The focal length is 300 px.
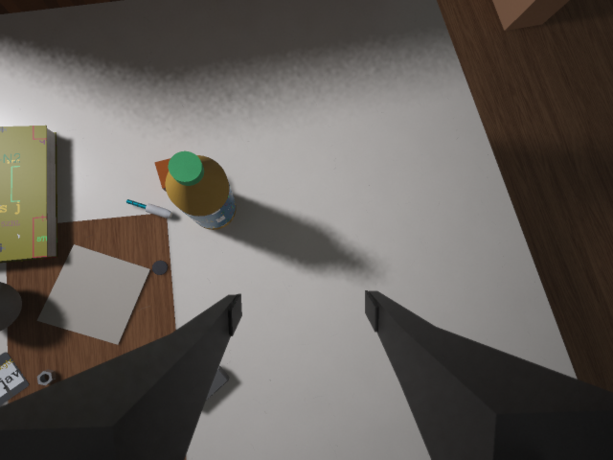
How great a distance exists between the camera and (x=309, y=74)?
0.518 m

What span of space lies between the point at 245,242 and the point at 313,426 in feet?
0.939

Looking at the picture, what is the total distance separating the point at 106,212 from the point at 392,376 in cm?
49.2

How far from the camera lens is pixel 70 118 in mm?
447

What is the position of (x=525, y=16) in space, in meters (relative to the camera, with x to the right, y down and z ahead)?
(1.224, -1.192, 1.686)

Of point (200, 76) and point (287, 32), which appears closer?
point (200, 76)

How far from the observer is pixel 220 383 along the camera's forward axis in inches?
16.22

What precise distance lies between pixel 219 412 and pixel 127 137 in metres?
0.424

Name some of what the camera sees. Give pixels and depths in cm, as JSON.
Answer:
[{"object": "coin", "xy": [160, 267], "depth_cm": 43.4}, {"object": "nut", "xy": [42, 379], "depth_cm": 39.1}, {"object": "tile", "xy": [94, 294], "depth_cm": 41.6}, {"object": "plug", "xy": [152, 209], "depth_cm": 43.3}, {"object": "bottle", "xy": [200, 190], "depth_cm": 30.9}]

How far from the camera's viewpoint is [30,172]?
16.04 inches

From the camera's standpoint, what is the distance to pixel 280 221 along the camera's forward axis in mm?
473

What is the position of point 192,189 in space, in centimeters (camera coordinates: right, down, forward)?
(-11.4, -4.1, 30.4)

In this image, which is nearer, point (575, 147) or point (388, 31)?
point (388, 31)

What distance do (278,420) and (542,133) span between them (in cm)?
204.4

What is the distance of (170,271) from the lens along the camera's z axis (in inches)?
17.22

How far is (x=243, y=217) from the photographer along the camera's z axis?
46.6 centimetres

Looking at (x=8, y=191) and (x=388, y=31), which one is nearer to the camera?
(x=8, y=191)

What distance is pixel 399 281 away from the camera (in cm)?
49.0
